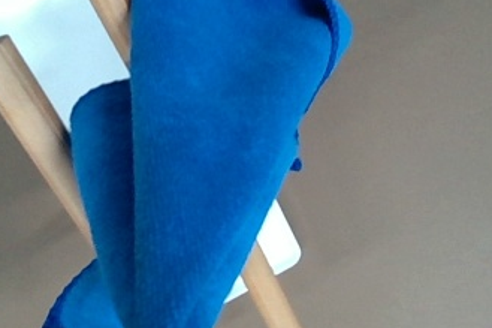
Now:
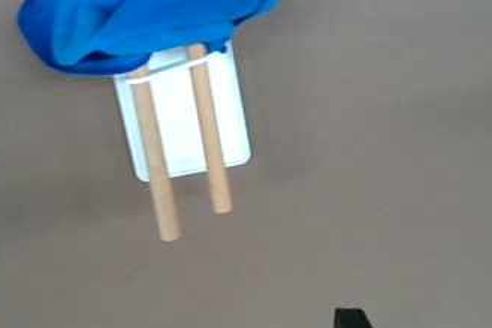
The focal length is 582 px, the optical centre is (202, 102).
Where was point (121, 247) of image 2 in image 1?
out of view
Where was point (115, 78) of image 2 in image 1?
hidden
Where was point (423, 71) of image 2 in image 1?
out of view
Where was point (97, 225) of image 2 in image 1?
out of view
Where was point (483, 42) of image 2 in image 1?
out of view
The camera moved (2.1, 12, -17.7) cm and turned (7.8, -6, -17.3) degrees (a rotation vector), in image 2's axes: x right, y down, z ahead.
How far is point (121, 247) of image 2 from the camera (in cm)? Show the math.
Same point in image 1: out of view, so can't triangulate
Depth by eye ≈ 55.8 cm
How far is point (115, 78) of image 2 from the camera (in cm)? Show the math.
Same point in image 1: hidden, so can't triangulate
Depth by eye ≈ 51.7 cm
